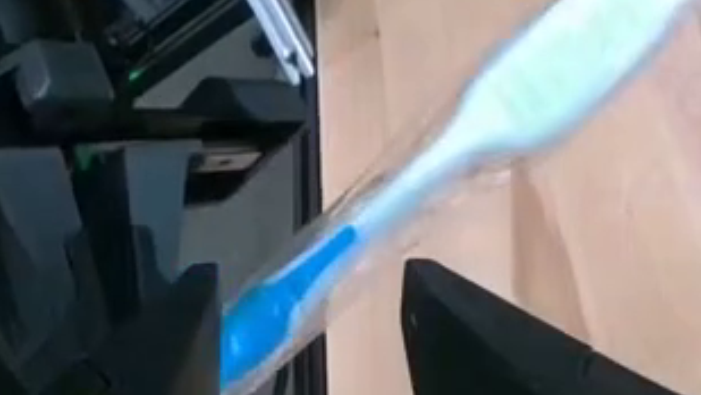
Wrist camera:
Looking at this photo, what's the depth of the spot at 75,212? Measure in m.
0.156 meters
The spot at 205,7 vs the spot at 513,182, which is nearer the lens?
the spot at 513,182
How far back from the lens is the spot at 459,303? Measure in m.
0.091 meters
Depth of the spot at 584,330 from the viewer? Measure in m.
0.312 meters
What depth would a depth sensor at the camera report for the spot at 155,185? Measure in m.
0.176 meters
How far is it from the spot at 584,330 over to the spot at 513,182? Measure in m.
0.082 meters
